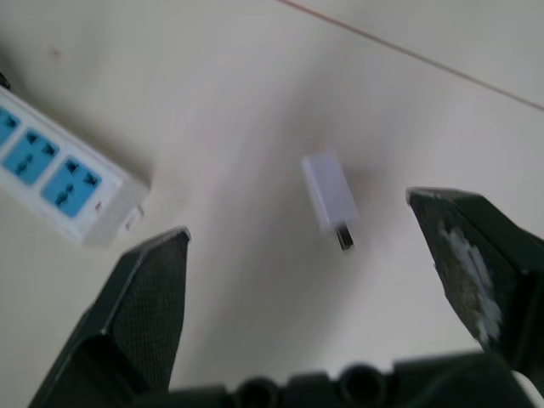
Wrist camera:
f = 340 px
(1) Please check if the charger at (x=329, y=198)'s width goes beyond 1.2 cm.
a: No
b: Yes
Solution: b
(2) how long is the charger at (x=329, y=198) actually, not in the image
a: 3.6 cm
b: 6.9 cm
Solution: b
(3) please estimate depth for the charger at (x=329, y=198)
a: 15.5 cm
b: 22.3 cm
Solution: b
